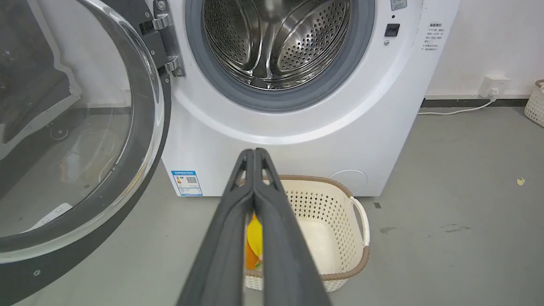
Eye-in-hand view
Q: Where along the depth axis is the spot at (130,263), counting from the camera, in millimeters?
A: 573
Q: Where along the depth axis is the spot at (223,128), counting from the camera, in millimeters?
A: 533
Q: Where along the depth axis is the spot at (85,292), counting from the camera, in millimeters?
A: 521
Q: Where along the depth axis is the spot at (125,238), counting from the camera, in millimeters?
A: 626
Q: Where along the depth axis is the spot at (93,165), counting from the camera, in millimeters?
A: 330
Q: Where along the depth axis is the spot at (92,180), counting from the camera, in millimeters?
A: 329
